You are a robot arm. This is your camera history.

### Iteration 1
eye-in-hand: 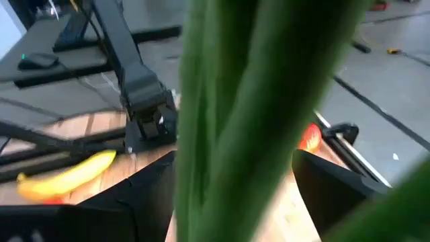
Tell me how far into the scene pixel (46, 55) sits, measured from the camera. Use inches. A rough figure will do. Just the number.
27

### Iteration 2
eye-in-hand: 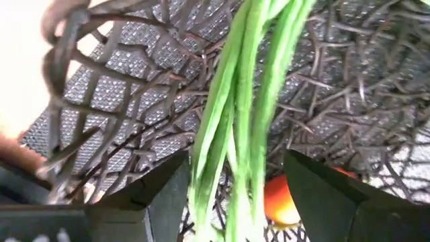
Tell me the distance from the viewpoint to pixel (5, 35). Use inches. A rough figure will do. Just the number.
6

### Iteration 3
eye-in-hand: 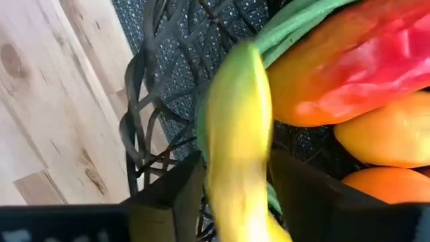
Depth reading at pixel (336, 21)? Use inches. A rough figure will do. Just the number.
5
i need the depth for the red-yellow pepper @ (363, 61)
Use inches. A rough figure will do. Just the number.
5
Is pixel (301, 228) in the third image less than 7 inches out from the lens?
yes
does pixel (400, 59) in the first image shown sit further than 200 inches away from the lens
no
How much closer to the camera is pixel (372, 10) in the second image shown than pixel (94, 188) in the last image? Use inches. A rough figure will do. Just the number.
3
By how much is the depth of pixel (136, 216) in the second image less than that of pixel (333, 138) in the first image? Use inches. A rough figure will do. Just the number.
16
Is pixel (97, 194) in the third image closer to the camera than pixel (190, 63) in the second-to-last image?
no
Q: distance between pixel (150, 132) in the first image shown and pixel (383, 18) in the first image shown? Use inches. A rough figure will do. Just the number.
171
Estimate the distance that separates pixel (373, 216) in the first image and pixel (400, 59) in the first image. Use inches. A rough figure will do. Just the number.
128
